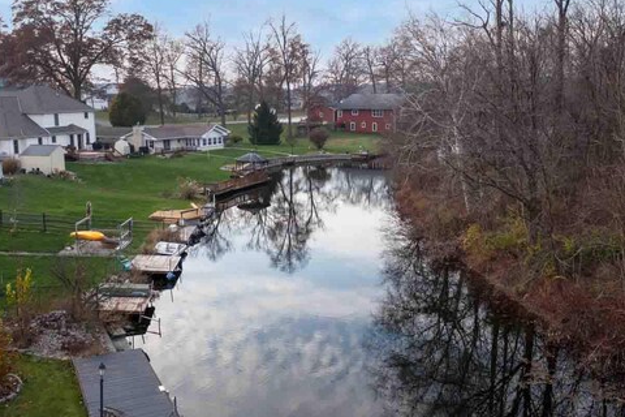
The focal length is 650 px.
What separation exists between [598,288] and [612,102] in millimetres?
6643

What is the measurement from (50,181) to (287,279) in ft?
74.5

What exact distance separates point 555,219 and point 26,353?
746 inches

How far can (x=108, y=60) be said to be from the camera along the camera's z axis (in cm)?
6578

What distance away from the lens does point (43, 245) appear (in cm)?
2976

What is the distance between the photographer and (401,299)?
26749mm

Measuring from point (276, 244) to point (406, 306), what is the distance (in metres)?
13.5

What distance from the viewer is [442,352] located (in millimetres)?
21519

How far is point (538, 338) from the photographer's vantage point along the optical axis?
70.6 feet

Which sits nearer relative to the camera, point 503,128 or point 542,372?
point 542,372

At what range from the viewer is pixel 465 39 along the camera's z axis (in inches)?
1582

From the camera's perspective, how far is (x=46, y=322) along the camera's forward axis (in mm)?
21069

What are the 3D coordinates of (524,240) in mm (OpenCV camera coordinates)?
(8637, 1303, 26320)

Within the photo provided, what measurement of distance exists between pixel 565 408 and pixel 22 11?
198 ft

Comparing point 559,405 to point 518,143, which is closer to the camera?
point 559,405

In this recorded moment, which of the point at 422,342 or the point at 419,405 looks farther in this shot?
the point at 422,342

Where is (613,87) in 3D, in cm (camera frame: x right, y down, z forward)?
(1047, -418, 2216)

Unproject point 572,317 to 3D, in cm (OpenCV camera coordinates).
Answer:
(856, 358, 2124)

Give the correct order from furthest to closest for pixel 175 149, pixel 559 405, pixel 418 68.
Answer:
pixel 175 149, pixel 418 68, pixel 559 405

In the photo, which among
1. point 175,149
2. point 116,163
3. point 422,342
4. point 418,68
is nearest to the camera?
point 422,342

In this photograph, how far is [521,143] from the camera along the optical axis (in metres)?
23.4

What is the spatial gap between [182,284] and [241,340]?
7.76m

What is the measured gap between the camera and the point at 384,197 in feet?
172
